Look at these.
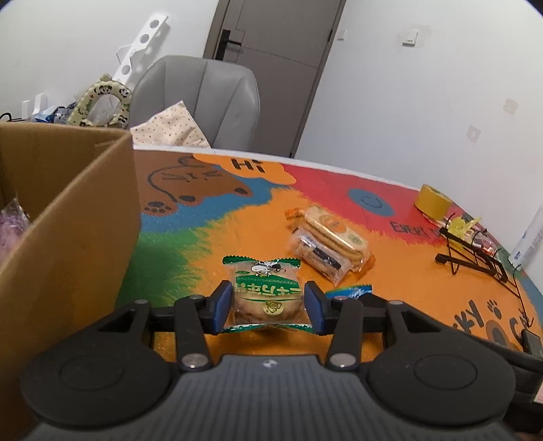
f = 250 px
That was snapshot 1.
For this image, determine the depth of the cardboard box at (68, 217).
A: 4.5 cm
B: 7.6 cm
B
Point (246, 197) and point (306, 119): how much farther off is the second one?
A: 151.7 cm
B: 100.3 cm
A
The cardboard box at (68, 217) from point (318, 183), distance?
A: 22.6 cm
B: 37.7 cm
B
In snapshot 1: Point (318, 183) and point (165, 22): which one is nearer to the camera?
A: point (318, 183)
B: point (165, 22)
A
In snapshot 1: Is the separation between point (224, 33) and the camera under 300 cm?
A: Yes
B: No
A
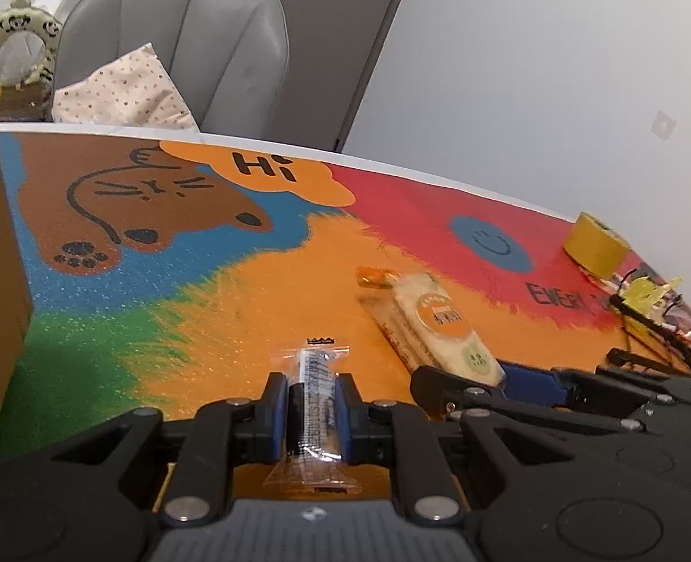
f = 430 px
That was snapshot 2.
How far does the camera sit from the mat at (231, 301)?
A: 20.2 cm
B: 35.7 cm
A
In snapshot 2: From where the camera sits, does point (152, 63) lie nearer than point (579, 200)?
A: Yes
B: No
A
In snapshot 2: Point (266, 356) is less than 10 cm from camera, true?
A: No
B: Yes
A
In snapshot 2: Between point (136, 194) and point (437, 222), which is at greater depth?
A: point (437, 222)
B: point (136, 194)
A
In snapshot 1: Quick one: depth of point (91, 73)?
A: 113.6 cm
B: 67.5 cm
A
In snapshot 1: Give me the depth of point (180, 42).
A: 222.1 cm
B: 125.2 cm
B
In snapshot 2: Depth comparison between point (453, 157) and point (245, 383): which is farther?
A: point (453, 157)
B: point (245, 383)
A
